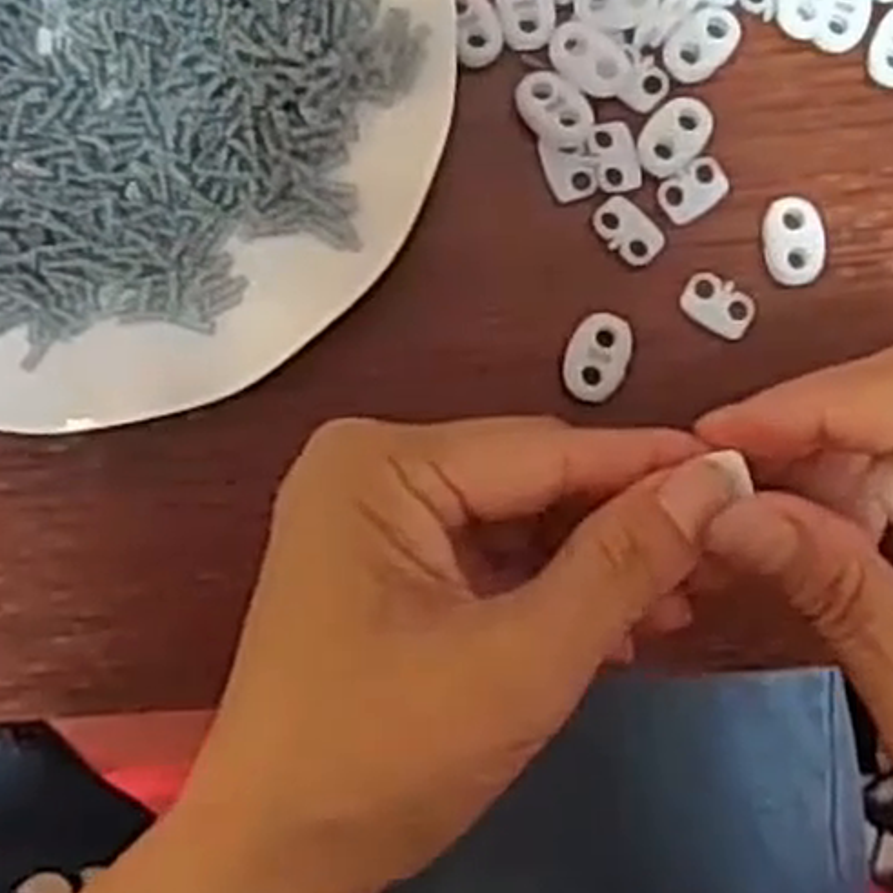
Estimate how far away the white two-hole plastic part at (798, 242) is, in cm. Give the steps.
Endpoints: (793, 196), (793, 288)
Real span ≈ 2.4 cm
Span in the image = 288 - 196 = 92 px
Focal length ≈ 1420 px
Distance from the camera = focal length * real span / span in the image = 1420 * 2.4 / 92 = 37.0 cm
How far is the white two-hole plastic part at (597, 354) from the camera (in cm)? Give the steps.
Endpoints: (597, 313), (597, 407)
Real span ≈ 2.4 cm
Span in the image = 407 - 313 = 94 px
Distance from the camera = focal length * real span / span in the image = 1420 * 2.4 / 94 = 36.3 cm
